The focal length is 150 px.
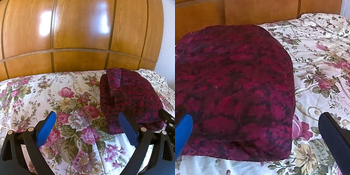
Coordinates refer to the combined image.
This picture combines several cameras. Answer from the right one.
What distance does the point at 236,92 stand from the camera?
0.155m

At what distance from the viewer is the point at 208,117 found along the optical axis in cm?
13.7

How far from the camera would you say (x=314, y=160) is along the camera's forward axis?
0.673ft

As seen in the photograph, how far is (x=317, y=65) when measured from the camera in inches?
15.63

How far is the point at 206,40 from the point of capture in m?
0.228

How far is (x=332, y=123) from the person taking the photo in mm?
92

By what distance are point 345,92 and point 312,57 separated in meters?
0.159

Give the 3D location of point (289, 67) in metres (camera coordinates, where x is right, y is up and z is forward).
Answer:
(0.042, 0.031, 0.234)

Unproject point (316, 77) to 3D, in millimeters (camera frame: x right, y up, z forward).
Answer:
(130, 21, 353)

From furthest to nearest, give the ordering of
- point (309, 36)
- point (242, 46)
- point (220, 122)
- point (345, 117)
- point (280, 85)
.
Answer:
point (309, 36) > point (345, 117) > point (242, 46) > point (280, 85) > point (220, 122)

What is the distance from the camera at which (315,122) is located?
258 mm

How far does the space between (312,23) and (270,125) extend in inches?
23.73

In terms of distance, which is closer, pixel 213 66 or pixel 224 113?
pixel 224 113

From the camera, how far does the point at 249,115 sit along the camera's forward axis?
5.68 inches

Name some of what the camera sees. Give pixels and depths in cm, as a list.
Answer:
- quilt [349, 74]: 36.7 cm

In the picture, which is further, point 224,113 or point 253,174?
point 253,174

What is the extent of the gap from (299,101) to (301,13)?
57.8 centimetres

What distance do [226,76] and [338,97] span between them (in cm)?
24.6
